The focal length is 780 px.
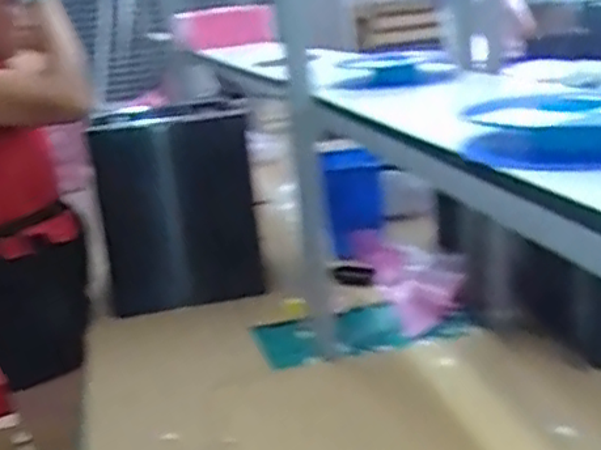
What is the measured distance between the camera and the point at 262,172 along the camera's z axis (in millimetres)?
2278

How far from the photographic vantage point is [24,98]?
4.433 ft

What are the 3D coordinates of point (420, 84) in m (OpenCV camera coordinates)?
(0.197, -0.230, 1.279)

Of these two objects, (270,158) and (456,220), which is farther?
(270,158)

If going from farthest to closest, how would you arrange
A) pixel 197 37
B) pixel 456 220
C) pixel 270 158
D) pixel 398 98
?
pixel 197 37
pixel 270 158
pixel 456 220
pixel 398 98

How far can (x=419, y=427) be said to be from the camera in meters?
1.282

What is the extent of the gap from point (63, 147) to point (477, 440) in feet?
3.125

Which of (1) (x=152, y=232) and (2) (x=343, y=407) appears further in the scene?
(1) (x=152, y=232)

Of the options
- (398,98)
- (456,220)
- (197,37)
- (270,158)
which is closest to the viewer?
(398,98)

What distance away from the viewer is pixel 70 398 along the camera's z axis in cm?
146.8

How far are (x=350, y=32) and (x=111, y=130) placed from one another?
1440mm

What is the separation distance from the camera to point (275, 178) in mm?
2291

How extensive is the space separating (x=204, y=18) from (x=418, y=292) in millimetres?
1436

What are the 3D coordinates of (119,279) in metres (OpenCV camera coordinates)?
(-0.369, 0.111, 1.591)

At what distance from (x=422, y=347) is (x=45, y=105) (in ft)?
2.573

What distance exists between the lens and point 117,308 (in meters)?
1.598

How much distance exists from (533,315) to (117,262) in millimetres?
813

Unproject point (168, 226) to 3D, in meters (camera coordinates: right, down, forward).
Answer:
(-0.270, 0.004, 1.595)

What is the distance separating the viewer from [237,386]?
138.5cm

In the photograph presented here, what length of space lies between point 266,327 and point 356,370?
8.82 inches

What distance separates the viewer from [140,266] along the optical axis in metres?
1.585

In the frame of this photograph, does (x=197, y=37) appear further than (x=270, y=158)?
Yes

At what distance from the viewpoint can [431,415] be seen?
1285mm
